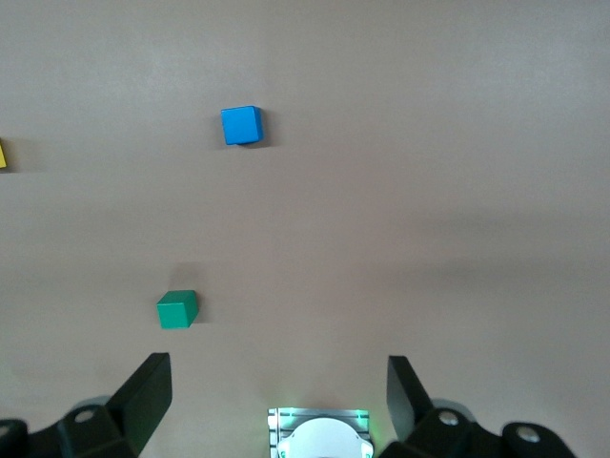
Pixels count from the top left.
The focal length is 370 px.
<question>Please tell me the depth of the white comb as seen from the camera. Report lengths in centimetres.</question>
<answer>no white comb in view</answer>
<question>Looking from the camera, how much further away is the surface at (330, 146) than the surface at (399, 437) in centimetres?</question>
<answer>44.2</answer>
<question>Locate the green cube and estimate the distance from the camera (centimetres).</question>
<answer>(177, 309), 60.6 centimeters</answer>
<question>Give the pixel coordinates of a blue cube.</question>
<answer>(242, 126)</answer>
